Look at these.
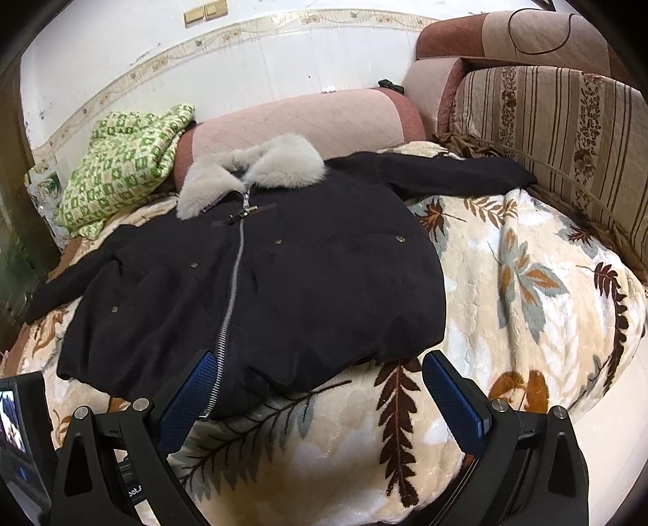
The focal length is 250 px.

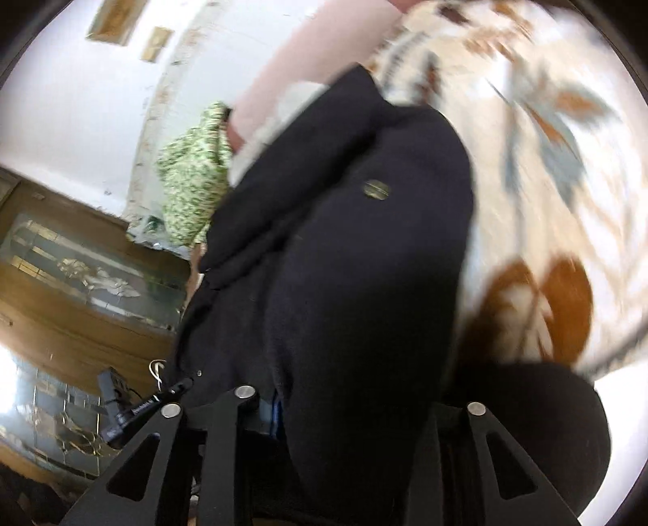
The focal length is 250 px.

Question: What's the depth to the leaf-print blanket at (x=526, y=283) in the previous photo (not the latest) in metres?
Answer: 0.213 m

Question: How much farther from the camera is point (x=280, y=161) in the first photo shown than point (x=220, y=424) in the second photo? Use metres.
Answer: 0.398 m

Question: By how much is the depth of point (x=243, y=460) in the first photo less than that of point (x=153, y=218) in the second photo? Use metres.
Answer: 0.955 m

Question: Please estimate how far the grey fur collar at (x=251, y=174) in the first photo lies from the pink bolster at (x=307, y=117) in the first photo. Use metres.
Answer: 0.295 m

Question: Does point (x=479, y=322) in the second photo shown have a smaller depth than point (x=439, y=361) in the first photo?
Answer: no

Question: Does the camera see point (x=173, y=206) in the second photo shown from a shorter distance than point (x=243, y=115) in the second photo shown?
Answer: no

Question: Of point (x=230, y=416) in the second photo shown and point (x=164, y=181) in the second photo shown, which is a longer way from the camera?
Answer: point (x=164, y=181) in the second photo shown

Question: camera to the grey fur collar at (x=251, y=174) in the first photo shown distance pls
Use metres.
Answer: 0.471 m

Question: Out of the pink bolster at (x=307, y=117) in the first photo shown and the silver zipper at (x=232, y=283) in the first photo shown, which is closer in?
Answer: the silver zipper

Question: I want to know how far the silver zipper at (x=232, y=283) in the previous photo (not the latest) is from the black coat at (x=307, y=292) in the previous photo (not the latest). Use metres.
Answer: 0.133 m

